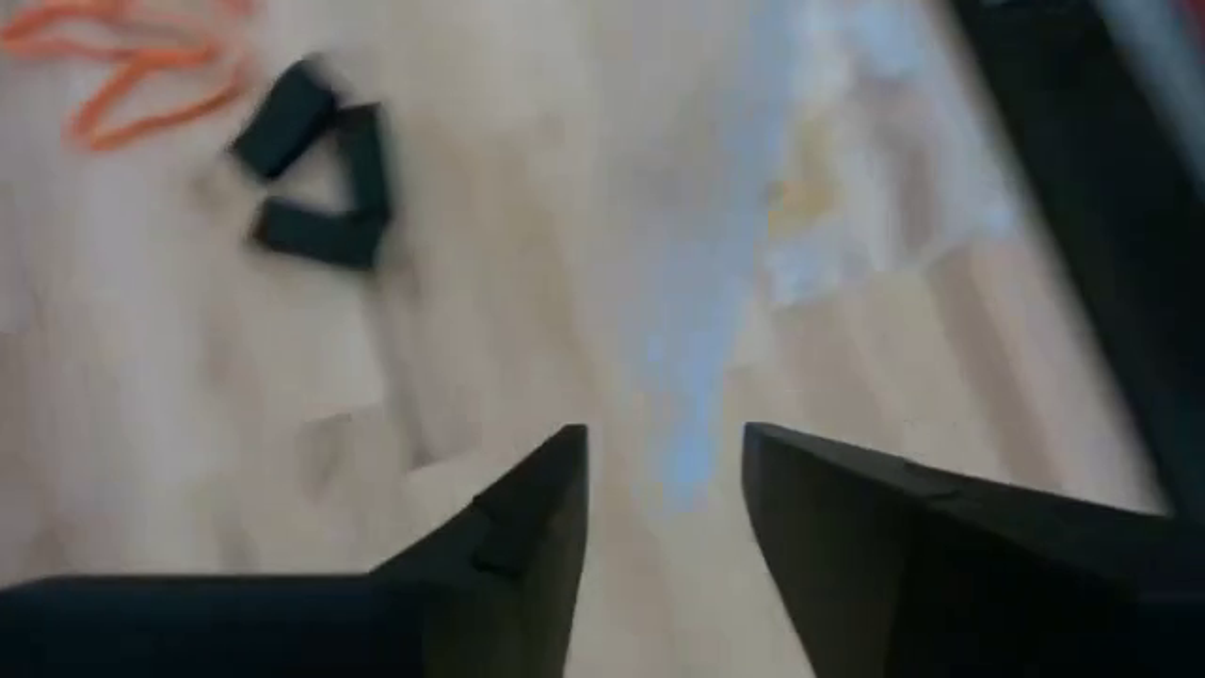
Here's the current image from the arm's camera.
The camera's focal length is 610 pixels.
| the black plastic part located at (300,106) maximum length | 1.9 in |
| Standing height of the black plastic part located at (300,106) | 0.8 in |
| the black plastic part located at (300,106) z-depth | 9.9 in |
